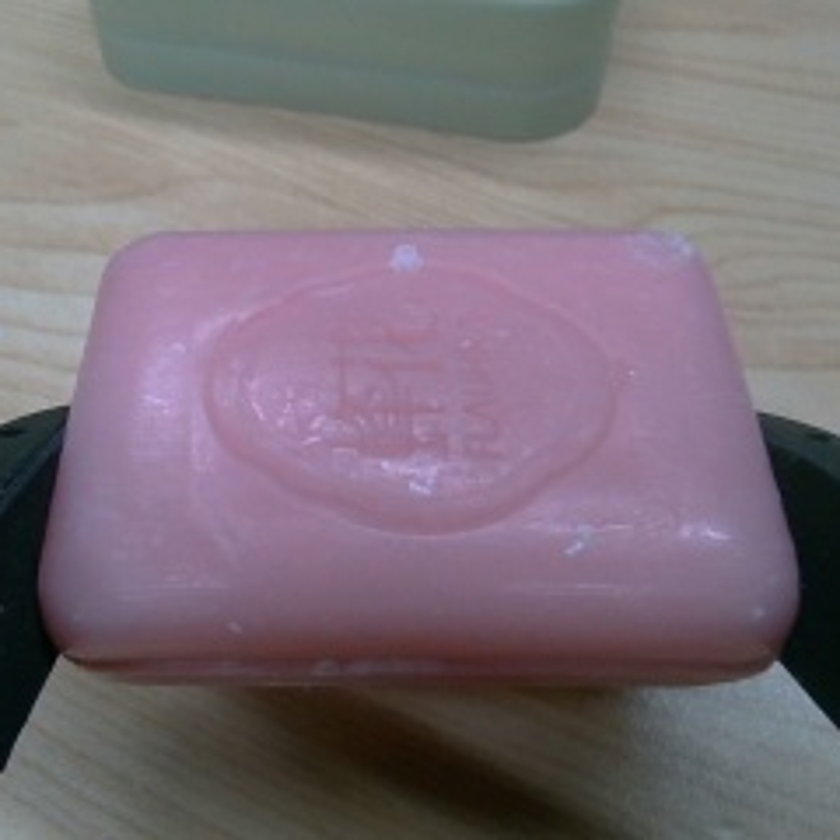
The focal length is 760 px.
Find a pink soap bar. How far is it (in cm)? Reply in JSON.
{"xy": [414, 481], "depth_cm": 7.5}
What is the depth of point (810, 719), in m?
0.111
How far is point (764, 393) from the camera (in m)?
0.137
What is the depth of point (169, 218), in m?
0.163
